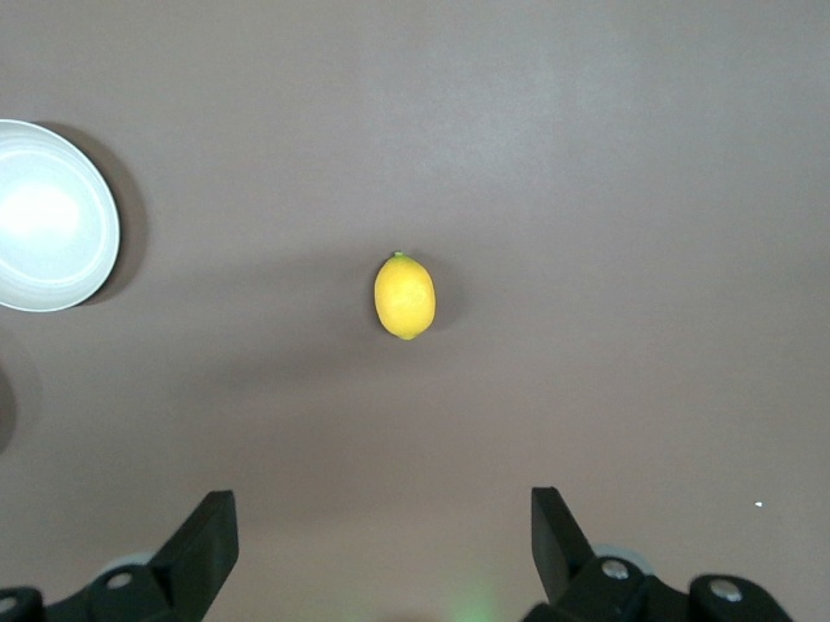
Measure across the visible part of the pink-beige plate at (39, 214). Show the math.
Physical span ≈ 18.6 cm
Opposite edges: (60, 136), (60, 310)
Apparent span = 310 − 136 = 174 px
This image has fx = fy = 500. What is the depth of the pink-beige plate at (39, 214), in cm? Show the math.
Distance = focal length × physical span / apparent span = 500 × 18.6 / 174 = 53.4 cm
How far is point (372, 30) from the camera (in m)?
0.500
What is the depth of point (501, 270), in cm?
56.2
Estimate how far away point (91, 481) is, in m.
0.632
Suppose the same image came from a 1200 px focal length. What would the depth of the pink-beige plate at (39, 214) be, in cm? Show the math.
Distance = focal length × physical span / apparent span = 1200 × 18.6 / 174 = 128.3 cm
